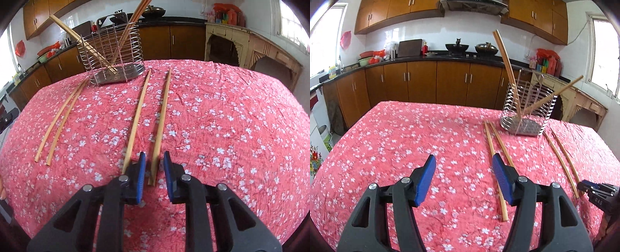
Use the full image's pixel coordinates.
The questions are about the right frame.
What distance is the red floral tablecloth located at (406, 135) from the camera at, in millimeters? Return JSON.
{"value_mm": 255}

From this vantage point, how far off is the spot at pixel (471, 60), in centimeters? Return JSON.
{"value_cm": 118.4}

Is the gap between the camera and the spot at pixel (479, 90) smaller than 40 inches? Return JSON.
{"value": false}

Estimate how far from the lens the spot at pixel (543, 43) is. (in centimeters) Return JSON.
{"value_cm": 138.8}

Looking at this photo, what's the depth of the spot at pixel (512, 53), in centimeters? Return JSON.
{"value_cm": 156.6}

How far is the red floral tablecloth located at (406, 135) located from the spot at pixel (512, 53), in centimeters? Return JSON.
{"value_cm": 200.4}

